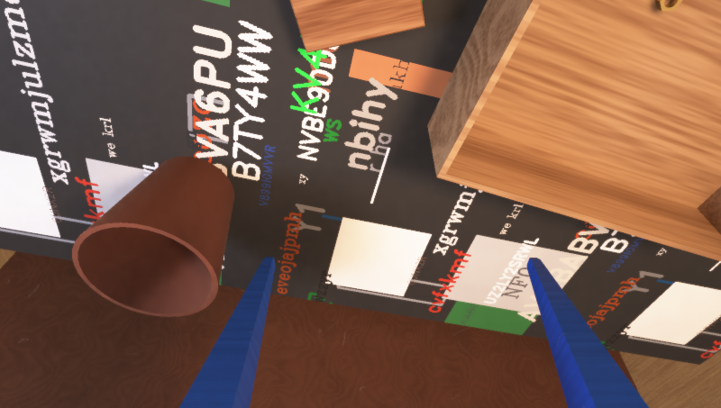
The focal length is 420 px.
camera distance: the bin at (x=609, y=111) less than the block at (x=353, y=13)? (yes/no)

no

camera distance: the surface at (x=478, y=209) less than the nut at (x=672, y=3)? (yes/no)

no

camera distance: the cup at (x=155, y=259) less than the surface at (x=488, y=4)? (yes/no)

no

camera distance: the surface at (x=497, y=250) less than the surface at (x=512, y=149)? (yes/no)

no

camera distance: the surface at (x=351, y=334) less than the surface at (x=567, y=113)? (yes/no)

no

